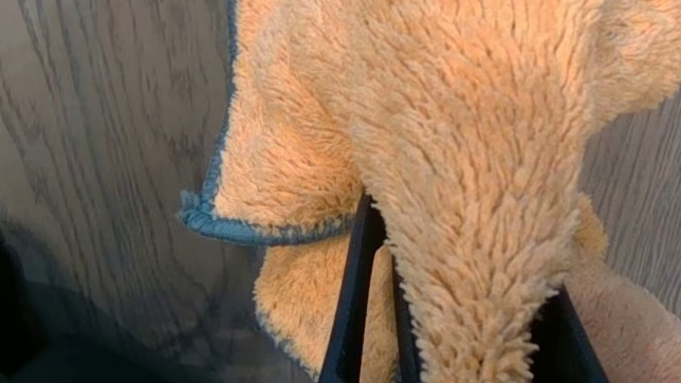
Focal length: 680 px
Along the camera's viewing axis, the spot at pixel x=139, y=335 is 53.9 centimetres out.
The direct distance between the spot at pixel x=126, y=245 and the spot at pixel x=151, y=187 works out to 5.5 centimetres.
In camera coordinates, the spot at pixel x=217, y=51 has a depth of 43.1 centimetres.
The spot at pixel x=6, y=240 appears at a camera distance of 52.0 centimetres.
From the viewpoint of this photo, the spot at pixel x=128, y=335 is 54.0 centimetres away.
